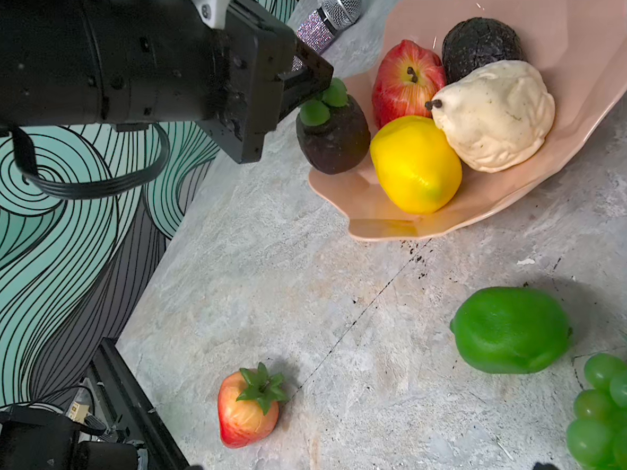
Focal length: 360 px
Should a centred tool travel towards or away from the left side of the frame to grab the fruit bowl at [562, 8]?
away from
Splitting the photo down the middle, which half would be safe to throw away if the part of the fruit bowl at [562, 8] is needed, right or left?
left
